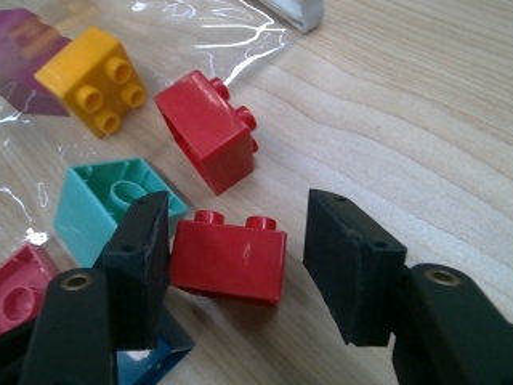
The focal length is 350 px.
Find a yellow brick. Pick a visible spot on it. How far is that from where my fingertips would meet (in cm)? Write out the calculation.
Where the fingertips would meet: at (236, 213), depth ≈ 11.2 cm
Yellow brick: at (88, 76), depth ≈ 12.8 cm
Ahead = object depth - fingertip depth = 12.8 - 11.2 = 1.6 cm
Right of the fingertips ≈ -5.3 cm
Down from the fingertips ≈ -5.0 cm
Distance = √(ahead² + right² + down²) = √(1.6² + (-5.3)² + (-5.0)²) = 7.5 cm
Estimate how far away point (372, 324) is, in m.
0.072
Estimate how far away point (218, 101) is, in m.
0.115
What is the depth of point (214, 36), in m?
0.166
